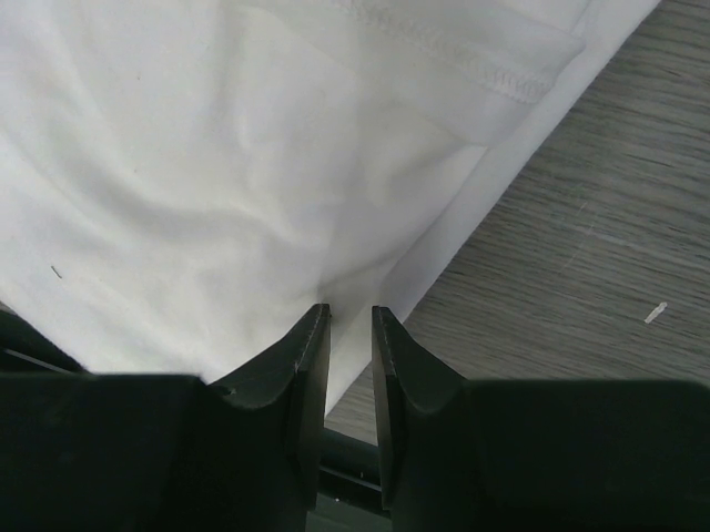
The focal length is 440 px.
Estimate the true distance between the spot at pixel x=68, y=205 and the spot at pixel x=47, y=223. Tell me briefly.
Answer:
Roughly 1.4 cm.
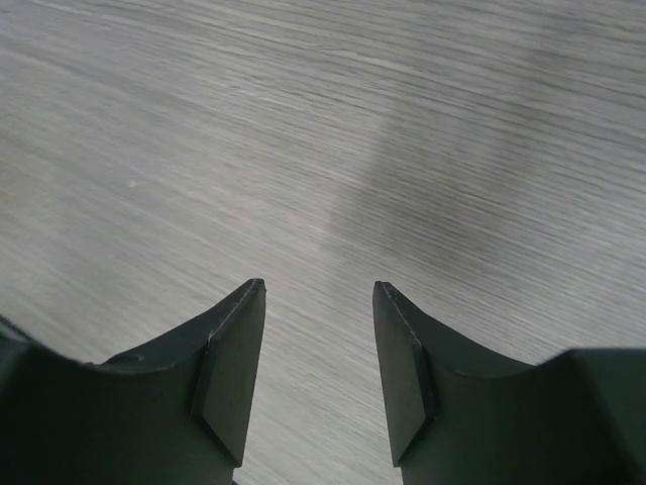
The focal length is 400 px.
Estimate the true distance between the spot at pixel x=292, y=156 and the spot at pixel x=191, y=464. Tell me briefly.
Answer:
Roughly 15.2 cm.
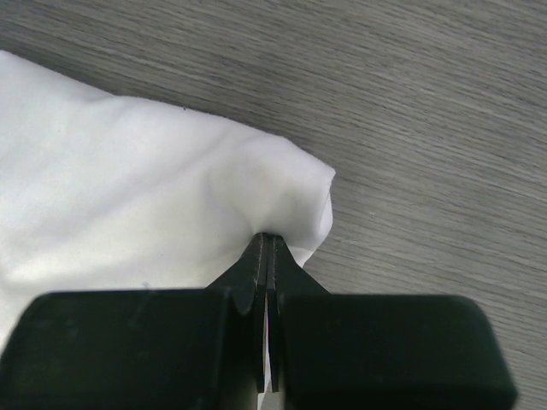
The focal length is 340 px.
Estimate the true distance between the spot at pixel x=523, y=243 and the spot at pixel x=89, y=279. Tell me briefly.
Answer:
Roughly 20.3 cm.
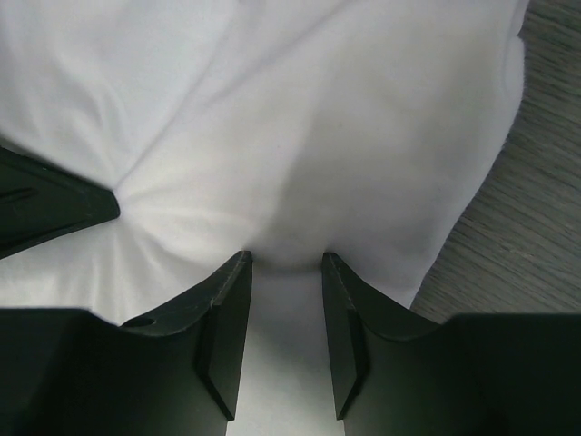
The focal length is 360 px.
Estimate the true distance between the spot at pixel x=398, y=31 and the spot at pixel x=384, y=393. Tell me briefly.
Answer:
Roughly 11.2 cm.
